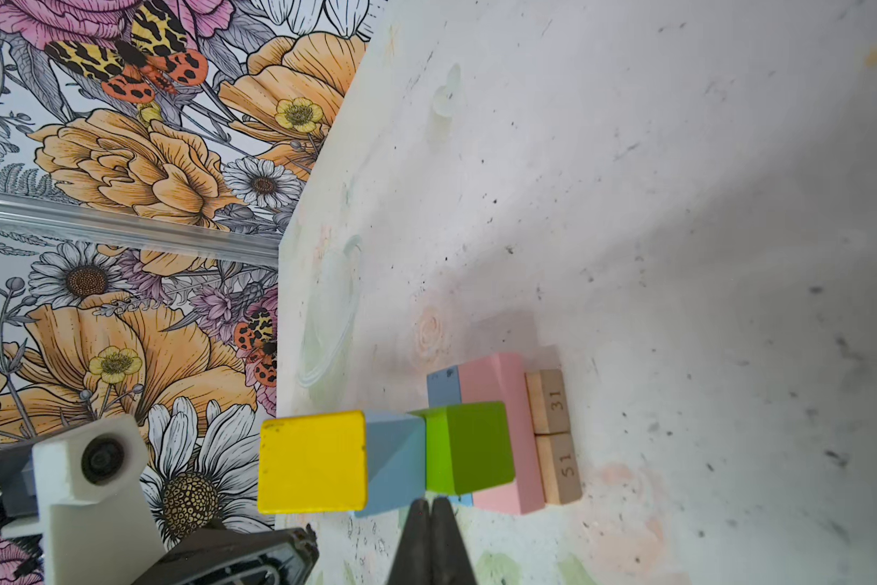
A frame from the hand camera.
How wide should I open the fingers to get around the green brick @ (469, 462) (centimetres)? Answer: My estimate is 3.3 centimetres.
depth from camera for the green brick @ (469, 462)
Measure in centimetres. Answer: I'd say 13.1 centimetres.
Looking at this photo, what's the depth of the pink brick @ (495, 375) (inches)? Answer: Depth: 6.1 inches.
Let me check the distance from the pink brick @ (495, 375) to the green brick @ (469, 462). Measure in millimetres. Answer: It comes to 37 millimetres.
